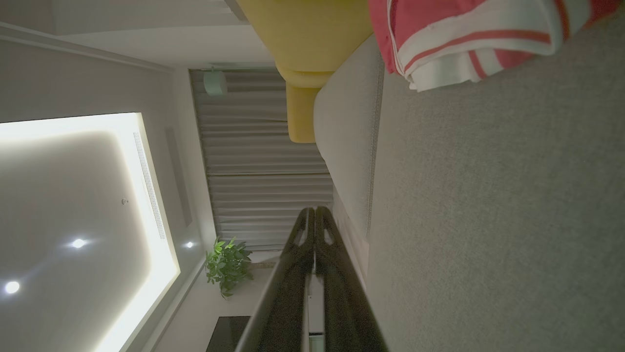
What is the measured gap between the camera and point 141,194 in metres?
2.942

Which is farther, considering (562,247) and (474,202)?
(474,202)

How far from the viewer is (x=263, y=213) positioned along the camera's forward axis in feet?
13.398

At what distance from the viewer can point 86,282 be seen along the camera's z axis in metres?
2.159

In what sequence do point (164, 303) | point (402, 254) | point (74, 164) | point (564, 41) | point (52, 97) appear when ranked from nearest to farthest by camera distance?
point (564, 41)
point (402, 254)
point (52, 97)
point (74, 164)
point (164, 303)

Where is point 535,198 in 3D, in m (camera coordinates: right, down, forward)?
(0.118, 0.002, 0.124)

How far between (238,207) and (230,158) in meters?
0.818

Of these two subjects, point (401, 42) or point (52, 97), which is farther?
point (52, 97)

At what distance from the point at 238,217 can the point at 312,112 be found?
2291 mm

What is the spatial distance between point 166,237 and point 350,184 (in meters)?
3.392

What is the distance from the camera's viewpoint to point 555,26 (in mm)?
91

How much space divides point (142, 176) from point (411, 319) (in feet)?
11.410

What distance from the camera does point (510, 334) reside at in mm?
140

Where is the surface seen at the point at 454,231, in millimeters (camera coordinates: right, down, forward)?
(111, 28, 188)

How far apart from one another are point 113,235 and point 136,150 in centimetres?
99.5

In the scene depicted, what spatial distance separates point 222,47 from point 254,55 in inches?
16.52

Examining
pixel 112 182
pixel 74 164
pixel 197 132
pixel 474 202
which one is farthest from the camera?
pixel 197 132

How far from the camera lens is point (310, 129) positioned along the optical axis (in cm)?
277.9

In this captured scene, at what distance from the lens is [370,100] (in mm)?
554

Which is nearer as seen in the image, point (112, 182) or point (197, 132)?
point (112, 182)

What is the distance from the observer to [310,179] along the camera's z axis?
12.842 feet

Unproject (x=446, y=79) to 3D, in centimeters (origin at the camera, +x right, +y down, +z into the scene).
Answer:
(8.8, -7.7, 15.8)

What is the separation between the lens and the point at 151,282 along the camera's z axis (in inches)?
122.83
